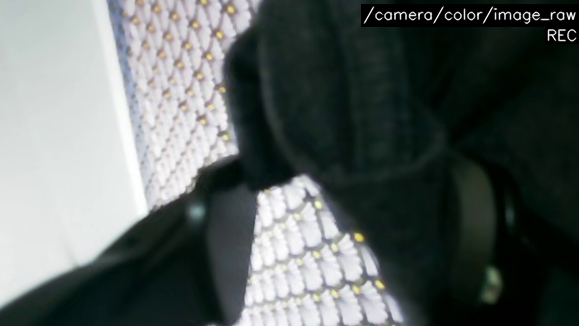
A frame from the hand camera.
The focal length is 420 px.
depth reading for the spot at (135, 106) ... 53.9 cm.
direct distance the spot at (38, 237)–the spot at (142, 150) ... 18.2 cm.
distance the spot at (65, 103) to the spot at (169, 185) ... 16.6 cm.
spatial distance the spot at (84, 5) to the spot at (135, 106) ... 12.4 cm.
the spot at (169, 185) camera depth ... 51.6 cm.
